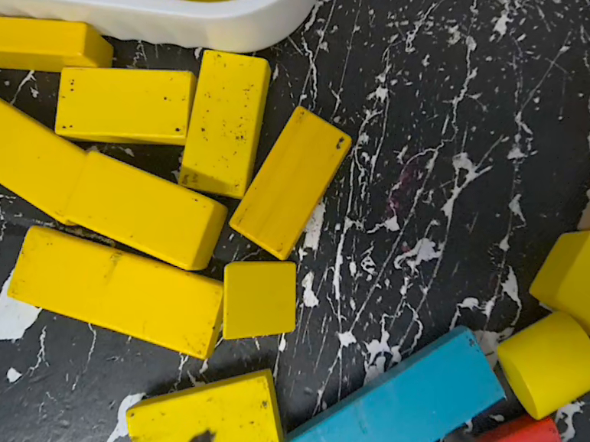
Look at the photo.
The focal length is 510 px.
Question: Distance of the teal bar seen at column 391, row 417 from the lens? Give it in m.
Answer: About 0.217 m

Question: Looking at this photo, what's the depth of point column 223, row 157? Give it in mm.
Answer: About 231 mm

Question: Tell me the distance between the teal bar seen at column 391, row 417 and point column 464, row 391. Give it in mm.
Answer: About 32 mm

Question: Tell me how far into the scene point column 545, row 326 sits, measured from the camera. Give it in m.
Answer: About 0.207 m

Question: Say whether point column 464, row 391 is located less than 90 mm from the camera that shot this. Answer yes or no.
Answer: No

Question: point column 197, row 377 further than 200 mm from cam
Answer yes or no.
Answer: Yes

